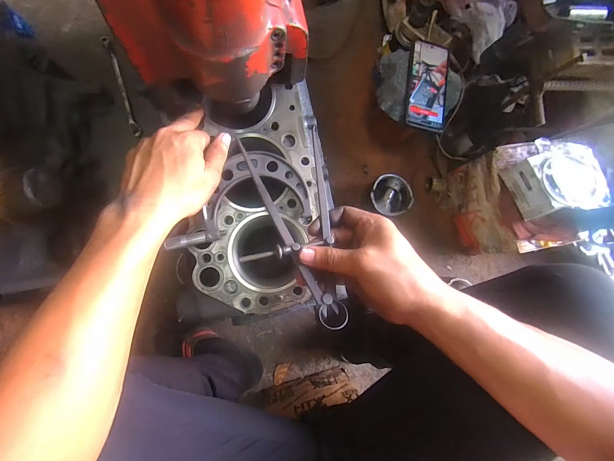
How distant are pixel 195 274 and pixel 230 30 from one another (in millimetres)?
261

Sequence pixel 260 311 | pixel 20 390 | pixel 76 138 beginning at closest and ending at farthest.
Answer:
pixel 20 390, pixel 260 311, pixel 76 138

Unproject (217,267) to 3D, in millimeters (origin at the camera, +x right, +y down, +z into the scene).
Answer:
(-112, 47, 354)

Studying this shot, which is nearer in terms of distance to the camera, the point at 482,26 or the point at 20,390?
the point at 20,390

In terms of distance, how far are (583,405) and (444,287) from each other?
137mm

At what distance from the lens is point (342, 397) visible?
21.70 inches

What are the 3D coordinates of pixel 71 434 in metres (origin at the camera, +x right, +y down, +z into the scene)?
(-0.165, 0.143, 0.197)

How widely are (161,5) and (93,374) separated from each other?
28.1 cm

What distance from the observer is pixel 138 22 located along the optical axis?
0.225 metres

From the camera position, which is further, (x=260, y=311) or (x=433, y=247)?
(x=433, y=247)

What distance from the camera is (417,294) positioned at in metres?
0.235

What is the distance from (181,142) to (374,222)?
0.204 m

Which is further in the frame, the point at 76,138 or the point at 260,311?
the point at 76,138

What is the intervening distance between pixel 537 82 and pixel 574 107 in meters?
0.543

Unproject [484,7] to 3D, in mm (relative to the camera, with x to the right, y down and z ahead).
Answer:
(396, -496, 629)

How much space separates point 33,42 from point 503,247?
3.690ft

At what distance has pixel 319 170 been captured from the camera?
0.310m

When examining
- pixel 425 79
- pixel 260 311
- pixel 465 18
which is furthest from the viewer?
pixel 465 18

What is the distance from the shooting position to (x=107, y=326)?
0.748 feet

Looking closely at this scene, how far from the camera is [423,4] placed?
1.741ft

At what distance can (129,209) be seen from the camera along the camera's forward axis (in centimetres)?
24.9

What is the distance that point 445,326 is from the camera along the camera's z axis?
24.4 centimetres

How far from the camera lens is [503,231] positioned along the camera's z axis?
587 mm
